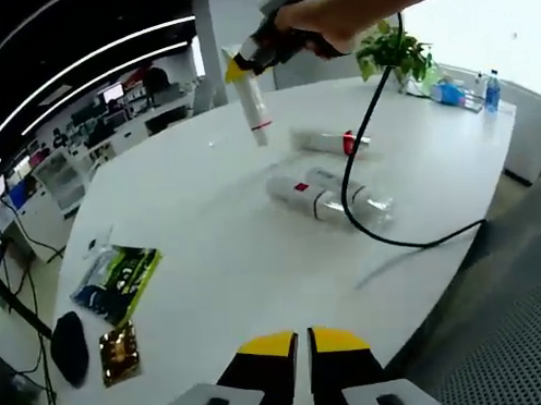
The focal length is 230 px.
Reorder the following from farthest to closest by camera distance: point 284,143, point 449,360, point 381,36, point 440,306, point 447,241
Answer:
point 381,36
point 284,143
point 447,241
point 440,306
point 449,360

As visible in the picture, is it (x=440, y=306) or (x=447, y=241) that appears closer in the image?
(x=440, y=306)

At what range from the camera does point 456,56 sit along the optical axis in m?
1.282

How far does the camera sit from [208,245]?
0.263 meters

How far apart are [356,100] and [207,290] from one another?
798 millimetres

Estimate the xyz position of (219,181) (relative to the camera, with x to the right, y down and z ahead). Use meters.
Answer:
(-0.087, -0.037, 0.390)

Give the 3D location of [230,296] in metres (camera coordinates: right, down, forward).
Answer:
(-0.039, 0.086, 0.199)

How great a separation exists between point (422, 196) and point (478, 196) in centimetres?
9.7

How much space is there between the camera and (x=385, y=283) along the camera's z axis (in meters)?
0.173

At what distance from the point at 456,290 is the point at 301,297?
0.142 m

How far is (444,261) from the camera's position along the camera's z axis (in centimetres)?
17.0

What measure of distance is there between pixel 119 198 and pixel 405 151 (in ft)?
2.001

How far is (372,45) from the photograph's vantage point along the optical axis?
0.802 metres

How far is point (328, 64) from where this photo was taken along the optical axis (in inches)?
100.13

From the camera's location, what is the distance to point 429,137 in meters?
0.404

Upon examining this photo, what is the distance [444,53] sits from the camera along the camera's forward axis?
54.08 inches

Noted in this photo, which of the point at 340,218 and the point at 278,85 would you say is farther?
the point at 278,85

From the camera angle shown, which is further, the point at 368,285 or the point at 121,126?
the point at 121,126

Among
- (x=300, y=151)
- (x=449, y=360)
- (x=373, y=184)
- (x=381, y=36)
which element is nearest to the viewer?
(x=449, y=360)

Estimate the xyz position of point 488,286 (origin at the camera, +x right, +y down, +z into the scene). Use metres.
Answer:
(0.185, 0.069, 0.122)

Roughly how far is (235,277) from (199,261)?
5.4 centimetres

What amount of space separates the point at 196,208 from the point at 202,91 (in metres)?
2.018

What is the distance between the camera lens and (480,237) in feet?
0.575
